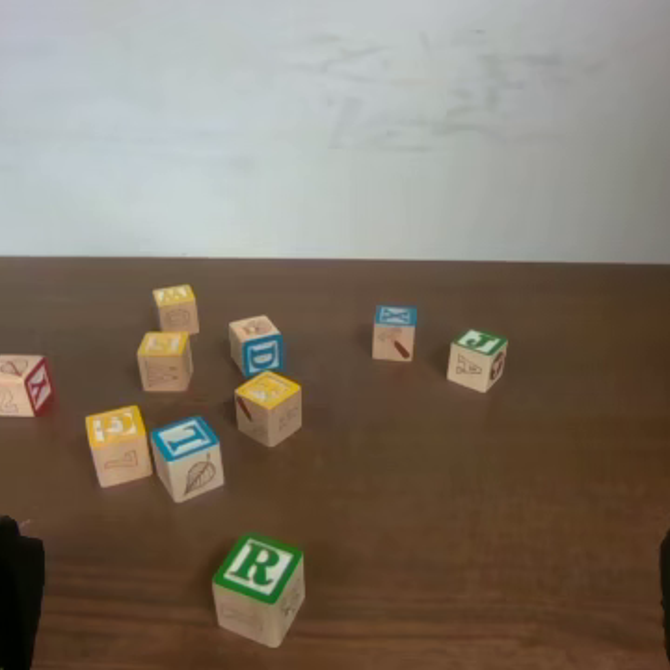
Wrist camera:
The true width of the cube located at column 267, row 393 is 3.9 cm.
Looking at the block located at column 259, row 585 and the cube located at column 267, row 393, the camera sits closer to the block.
